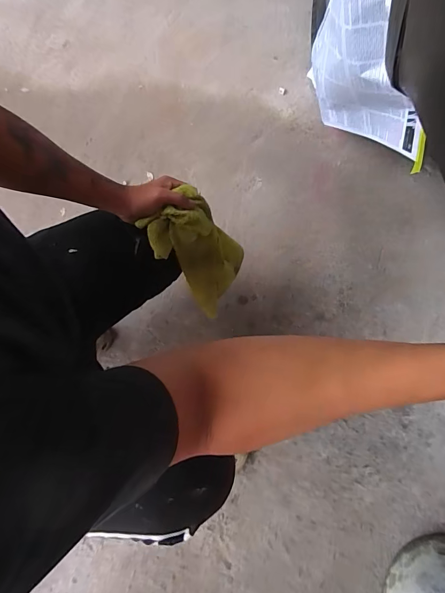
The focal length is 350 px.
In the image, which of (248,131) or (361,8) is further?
(248,131)

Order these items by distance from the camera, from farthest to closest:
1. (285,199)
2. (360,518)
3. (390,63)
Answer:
1. (285,199)
2. (360,518)
3. (390,63)

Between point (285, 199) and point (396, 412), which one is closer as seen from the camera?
point (396, 412)

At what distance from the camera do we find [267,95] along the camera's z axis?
96.0 cm

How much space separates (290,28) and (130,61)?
497mm

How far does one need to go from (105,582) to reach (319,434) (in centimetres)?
49.5

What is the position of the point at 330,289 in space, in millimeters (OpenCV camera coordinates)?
(262, -21, 815)

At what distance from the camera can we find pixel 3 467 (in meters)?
0.234

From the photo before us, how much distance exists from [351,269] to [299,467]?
455mm

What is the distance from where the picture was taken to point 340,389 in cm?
26.9

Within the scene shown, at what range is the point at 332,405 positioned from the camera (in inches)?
10.51

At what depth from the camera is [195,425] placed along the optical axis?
276 millimetres

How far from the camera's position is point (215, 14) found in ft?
3.466

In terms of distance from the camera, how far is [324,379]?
27.6cm

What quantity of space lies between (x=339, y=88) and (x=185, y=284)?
564 mm

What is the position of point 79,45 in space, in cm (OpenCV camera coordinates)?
(-43.5, -77.1, 103.5)

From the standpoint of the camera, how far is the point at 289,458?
752 millimetres

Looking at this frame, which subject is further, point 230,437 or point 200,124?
point 200,124

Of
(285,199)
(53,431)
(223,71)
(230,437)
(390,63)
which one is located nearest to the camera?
(53,431)

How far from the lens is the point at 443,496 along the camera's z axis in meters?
0.704

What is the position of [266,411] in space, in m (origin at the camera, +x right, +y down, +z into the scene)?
(0.035, 0.089, 0.278)

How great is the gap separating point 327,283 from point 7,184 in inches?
25.67

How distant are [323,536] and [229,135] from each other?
970 mm
